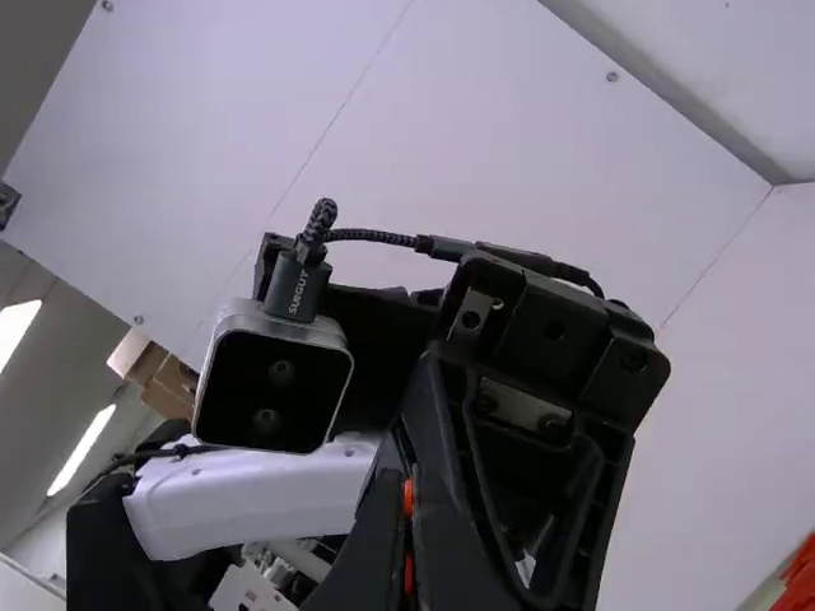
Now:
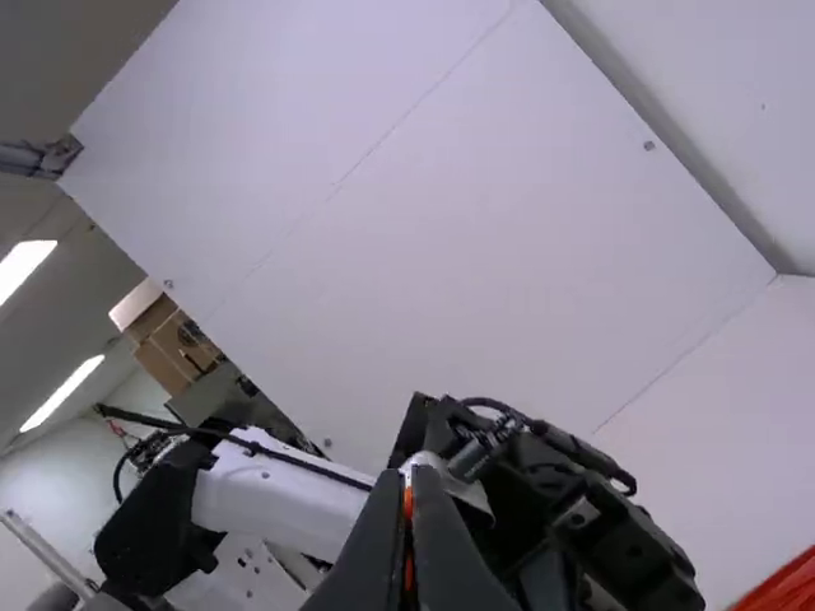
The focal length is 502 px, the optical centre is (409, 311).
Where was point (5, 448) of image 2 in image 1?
[36, 515]
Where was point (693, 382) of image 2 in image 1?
[705, 318]
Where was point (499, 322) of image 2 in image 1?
hidden
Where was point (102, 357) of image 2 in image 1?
[113, 406]
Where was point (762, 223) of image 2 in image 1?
[748, 136]
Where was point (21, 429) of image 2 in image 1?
[48, 493]
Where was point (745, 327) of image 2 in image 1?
[750, 250]
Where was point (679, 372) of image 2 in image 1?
[689, 310]
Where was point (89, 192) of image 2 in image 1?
[37, 240]
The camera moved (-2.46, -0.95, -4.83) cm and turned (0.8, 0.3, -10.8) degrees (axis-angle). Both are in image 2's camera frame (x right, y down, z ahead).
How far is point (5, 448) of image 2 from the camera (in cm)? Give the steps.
In image 1: (36, 515)
Lens distortion: small
Corrected for the turn = (36, 515) rotated by (-0.8, -0.3, 10.8) degrees = (-3, 449)
Disparity in x = -3 - 5 = -8 px, too small to triangulate
Depth: about 359.3 cm
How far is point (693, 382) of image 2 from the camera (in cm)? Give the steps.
In image 1: (705, 318)
Lens distortion: small
Corrected for the turn = (705, 318) rotated by (-0.8, -0.3, 10.8) degrees = (695, 380)
Disparity in x = 695 - 693 = 2 px, too small to triangulate
Depth: about 74.1 cm
